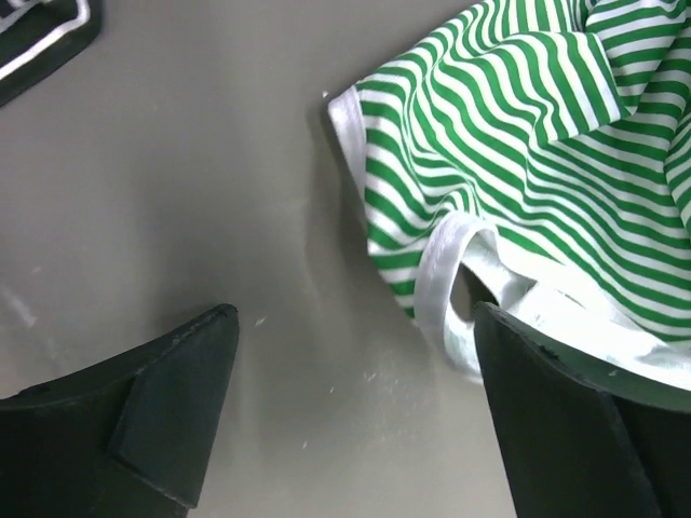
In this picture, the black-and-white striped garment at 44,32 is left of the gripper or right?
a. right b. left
b
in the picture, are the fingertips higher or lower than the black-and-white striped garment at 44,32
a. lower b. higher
a
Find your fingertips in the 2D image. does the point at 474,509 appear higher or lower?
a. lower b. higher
a
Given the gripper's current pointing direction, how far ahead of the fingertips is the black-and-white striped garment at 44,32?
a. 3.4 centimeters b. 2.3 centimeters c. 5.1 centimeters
c
